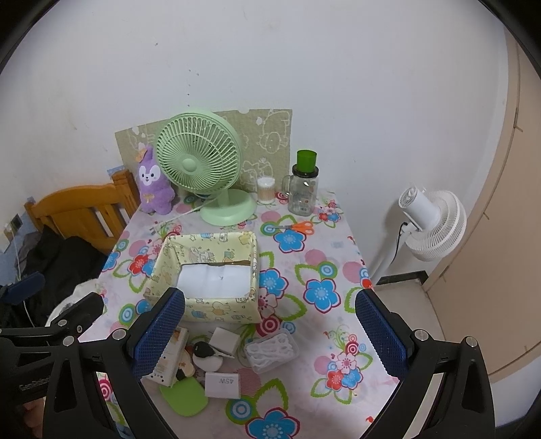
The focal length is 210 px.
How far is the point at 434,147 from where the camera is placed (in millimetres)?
581

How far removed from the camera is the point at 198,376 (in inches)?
11.36

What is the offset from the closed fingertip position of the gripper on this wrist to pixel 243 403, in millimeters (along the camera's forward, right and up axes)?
(127, -42, -249)

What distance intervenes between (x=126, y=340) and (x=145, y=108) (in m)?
0.681

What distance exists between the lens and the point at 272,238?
1.780 feet

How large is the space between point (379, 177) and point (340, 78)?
1.280ft

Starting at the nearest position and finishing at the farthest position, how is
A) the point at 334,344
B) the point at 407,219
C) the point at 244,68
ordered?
the point at 334,344 < the point at 244,68 < the point at 407,219

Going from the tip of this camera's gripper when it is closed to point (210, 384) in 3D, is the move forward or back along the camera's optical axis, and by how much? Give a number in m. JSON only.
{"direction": "forward", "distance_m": 0.131}

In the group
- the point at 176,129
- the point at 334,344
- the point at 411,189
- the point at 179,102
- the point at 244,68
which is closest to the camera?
the point at 334,344

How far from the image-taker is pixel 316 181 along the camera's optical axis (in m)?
0.546

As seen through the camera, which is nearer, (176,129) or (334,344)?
(334,344)

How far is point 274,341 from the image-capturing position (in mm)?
330

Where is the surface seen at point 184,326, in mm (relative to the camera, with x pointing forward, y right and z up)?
(360, -169, -191)

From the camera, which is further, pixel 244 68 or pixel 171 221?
pixel 171 221

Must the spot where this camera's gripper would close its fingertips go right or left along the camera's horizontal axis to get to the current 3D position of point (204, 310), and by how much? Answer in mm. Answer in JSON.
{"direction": "left", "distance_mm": 108}

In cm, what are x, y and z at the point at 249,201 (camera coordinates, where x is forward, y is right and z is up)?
(63.2, -6.1, 9.1)

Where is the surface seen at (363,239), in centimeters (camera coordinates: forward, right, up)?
(90.3, 44.2, -4.1)

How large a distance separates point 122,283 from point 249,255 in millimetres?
342

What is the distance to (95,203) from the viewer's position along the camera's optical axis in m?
0.642

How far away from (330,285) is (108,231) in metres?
0.984

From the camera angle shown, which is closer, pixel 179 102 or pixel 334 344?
pixel 334 344

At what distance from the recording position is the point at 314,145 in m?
0.609

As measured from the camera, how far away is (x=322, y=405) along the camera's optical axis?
0.816 ft

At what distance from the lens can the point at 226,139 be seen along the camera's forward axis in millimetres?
385

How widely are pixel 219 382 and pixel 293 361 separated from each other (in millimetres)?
134

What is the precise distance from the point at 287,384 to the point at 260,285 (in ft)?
0.717

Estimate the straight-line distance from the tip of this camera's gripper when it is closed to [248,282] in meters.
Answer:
0.314
